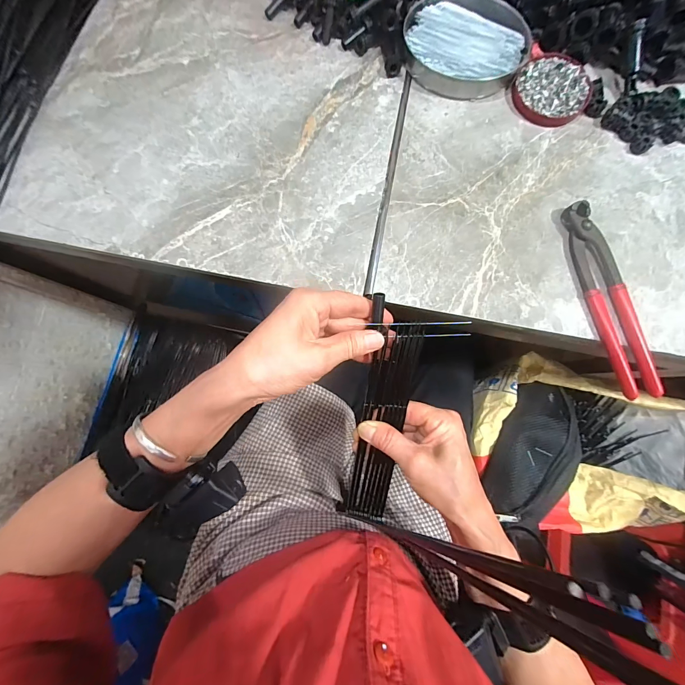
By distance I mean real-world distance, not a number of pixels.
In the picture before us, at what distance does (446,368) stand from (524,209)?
0.901ft

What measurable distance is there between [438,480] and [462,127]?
0.371m

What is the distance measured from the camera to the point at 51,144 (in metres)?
0.356

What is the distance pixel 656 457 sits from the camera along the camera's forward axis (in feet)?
1.926

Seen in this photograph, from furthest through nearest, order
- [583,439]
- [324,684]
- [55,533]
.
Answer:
[583,439], [55,533], [324,684]

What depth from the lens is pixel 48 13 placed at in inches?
14.21

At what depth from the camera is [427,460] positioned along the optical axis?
27.1 centimetres

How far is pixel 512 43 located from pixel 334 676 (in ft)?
1.935

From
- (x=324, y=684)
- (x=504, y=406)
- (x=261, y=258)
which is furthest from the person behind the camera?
(x=504, y=406)

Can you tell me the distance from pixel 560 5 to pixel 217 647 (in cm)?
68.0

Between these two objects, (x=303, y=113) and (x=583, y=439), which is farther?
(x=583, y=439)

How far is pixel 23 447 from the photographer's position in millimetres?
736

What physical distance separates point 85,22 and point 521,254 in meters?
0.563

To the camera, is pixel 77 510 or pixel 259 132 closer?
pixel 77 510

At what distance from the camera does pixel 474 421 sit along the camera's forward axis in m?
0.556

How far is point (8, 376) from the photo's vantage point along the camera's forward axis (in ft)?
2.185

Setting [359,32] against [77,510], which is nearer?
[77,510]

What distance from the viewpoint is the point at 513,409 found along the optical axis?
1.745 ft

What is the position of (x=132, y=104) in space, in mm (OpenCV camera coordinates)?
(-235, -266, 364)

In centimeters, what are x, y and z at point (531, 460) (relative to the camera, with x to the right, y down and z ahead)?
(29.6, 18.5, 51.0)

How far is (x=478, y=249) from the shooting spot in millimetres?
342

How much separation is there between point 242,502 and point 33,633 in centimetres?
23.3

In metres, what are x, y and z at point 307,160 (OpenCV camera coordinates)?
(-0.038, -0.200, 0.357)
